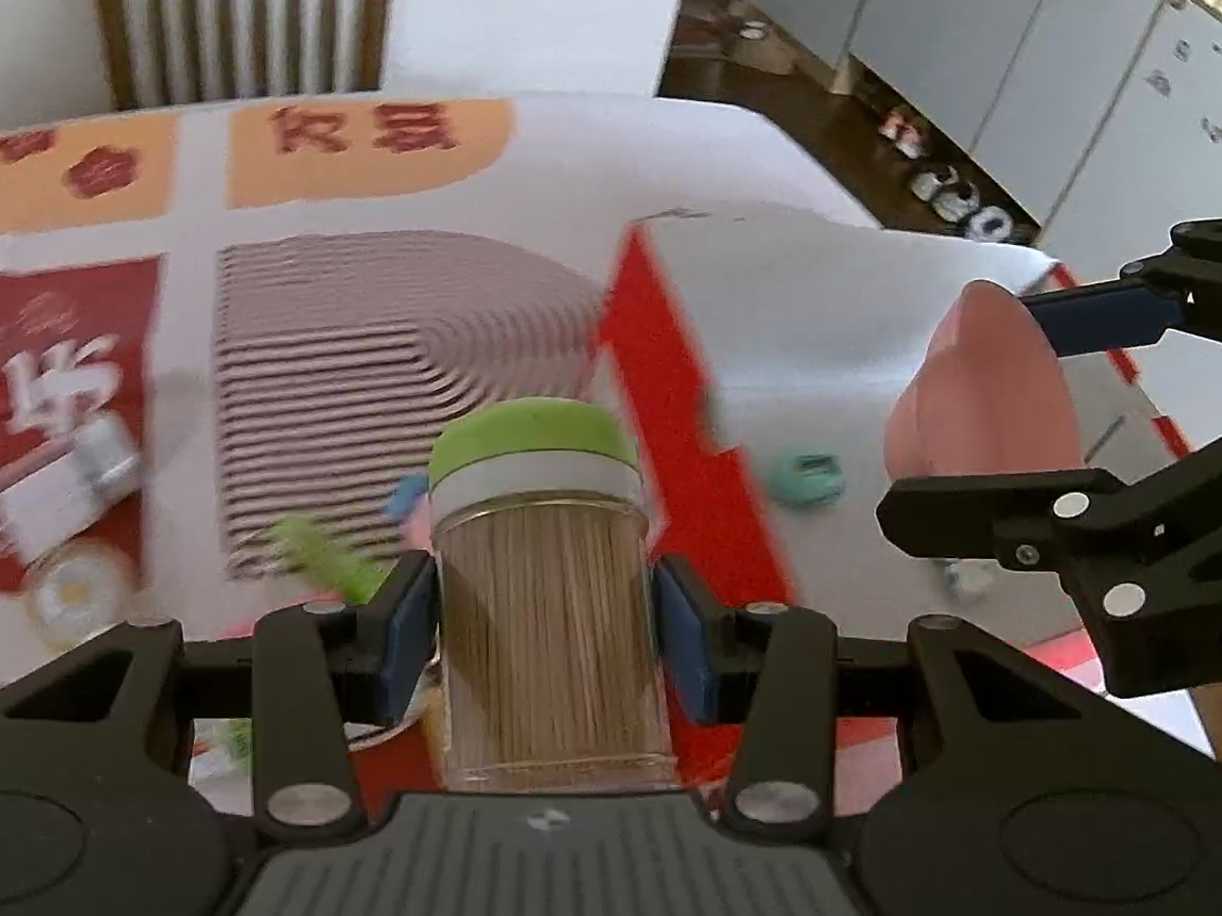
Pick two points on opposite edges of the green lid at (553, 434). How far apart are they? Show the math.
Physical span ≈ 3.7 cm
Endpoints: (434, 445), (621, 428)
Apparent span = √((621 − 434)² + (445 − 428)²) = 188 px
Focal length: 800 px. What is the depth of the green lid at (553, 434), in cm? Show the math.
Depth = focal length × physical span / apparent span = 800 × 3.7 / 188 = 15.7 cm
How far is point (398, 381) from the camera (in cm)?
39.7
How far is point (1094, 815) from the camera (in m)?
0.048
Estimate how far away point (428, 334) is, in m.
0.418
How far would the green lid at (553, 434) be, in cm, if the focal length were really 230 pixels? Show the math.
Depth = focal length × physical span / apparent span = 230 × 3.7 / 188 = 4.5 cm
